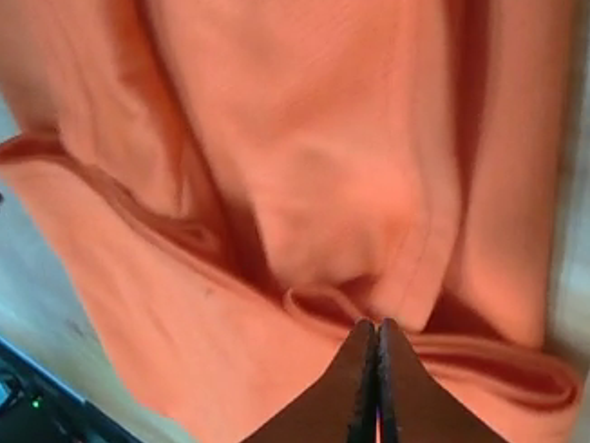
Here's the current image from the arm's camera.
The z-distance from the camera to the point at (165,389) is 35 cm.
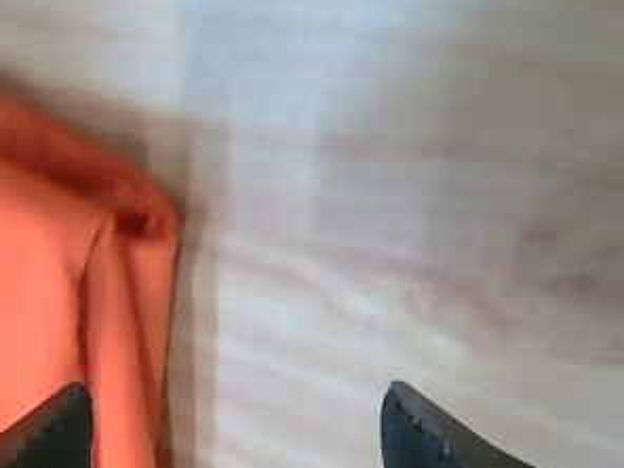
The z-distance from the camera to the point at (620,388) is 16 cm.
